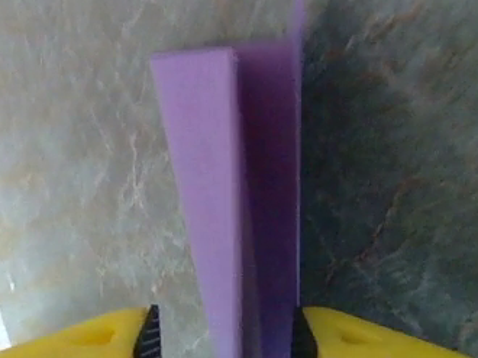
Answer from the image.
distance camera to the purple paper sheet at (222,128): 0.14 meters.
